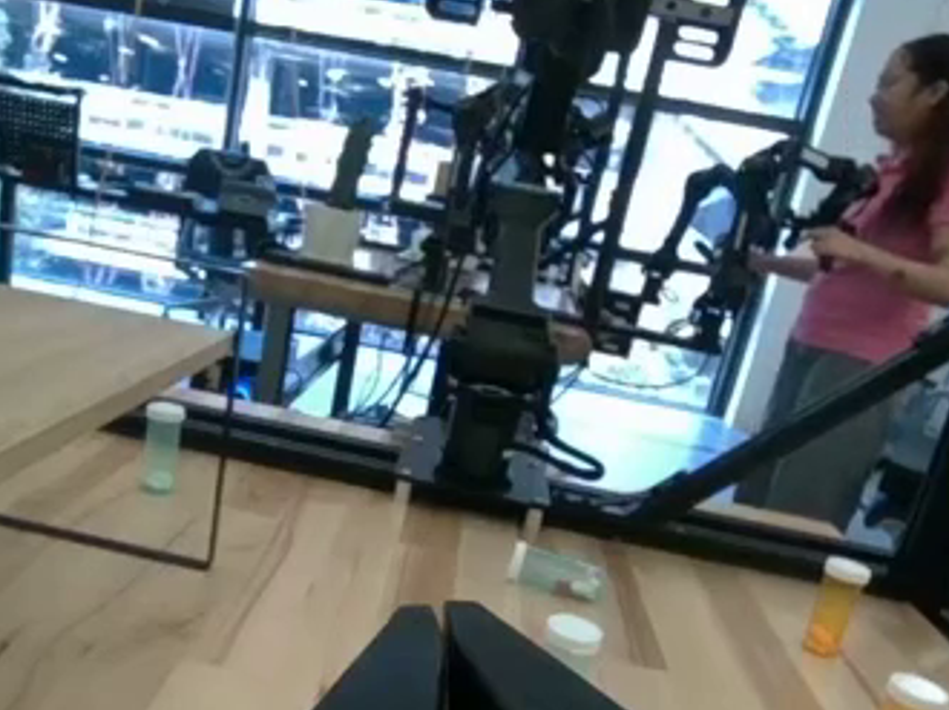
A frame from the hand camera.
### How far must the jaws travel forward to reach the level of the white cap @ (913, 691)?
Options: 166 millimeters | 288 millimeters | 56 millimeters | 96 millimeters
288 millimeters

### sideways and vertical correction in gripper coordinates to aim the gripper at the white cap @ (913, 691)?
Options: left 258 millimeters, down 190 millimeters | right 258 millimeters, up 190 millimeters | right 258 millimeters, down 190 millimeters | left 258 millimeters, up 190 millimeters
right 258 millimeters, down 190 millimeters

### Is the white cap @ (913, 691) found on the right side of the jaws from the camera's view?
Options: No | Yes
Yes

